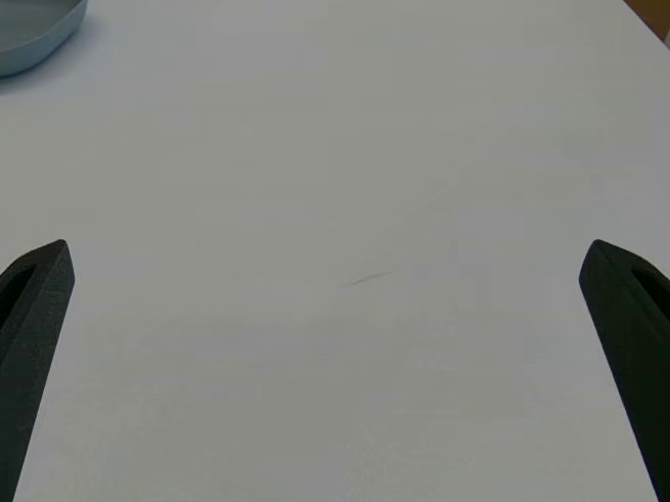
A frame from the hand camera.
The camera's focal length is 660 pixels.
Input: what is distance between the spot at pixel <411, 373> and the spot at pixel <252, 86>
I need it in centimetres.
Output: Approximately 24.3 centimetres.
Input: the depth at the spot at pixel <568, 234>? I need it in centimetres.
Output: Roughly 36.0 centimetres from the viewpoint.
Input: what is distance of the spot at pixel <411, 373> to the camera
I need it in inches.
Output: About 11.4 inches from the camera.
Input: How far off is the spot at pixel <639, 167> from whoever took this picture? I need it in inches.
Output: I'd estimate 16.0 inches.
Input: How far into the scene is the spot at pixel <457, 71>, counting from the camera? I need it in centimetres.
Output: I'd estimate 47.3 centimetres.
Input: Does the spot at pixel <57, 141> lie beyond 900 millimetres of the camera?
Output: No.
